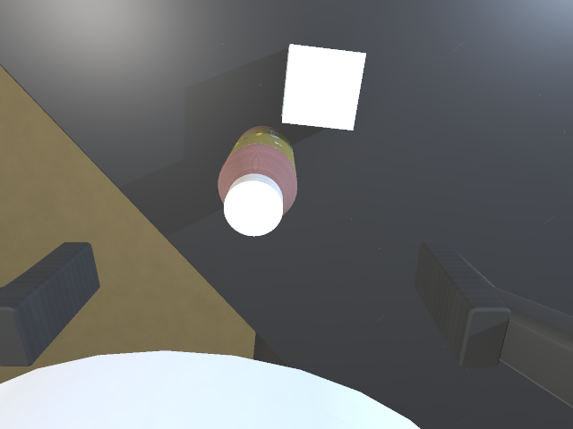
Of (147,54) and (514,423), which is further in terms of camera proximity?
(514,423)

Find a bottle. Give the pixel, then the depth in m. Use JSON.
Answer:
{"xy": [258, 181], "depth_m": 0.184}

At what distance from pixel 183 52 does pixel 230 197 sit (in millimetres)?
150

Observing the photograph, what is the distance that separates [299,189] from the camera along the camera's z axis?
1.037 feet

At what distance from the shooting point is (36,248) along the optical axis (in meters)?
1.232

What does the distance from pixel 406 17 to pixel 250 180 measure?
184 mm

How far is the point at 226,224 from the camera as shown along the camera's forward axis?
0.327m

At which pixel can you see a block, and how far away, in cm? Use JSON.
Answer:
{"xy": [322, 87], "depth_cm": 24.1}

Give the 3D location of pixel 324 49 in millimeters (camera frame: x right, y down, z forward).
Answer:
(24, -103, 233)

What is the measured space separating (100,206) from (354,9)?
111.9 cm

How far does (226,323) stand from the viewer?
135.1cm

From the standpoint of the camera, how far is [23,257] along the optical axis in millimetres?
1243

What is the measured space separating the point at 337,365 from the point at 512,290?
0.608 feet

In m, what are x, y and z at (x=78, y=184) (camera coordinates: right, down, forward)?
(-0.640, -0.092, 1.153)

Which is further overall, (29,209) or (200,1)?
(29,209)

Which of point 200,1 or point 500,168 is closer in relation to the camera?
point 200,1

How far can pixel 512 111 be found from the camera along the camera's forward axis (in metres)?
0.295

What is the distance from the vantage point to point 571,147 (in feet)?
1.003

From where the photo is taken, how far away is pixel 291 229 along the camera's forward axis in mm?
329
